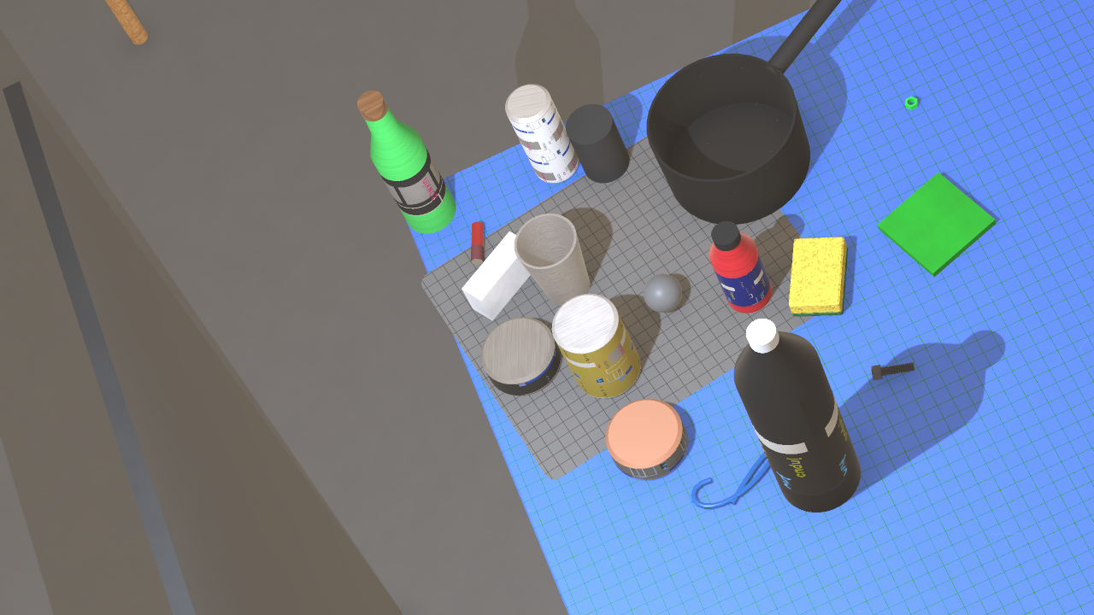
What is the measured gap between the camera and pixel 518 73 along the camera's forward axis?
4.758 m

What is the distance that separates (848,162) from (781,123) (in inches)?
3.80

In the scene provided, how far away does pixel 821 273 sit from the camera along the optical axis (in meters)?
3.352

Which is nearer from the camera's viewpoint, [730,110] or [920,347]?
[920,347]

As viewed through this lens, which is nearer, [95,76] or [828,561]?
[828,561]

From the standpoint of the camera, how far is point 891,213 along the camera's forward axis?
3.388m

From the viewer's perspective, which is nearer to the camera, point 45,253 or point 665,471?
point 665,471

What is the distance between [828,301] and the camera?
3.331m

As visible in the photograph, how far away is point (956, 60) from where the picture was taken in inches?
136.90

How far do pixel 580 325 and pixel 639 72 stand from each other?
57.28 inches

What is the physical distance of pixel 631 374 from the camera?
3.355 metres

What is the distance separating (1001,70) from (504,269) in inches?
23.67

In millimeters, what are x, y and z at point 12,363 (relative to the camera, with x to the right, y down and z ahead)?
(-823, 86, 4733)

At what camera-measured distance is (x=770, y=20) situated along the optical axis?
4683 mm

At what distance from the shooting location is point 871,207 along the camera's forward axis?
3.408 meters

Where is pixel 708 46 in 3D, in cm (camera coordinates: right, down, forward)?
(24.6, -39.8, 468.9)

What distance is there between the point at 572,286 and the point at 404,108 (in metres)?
1.424
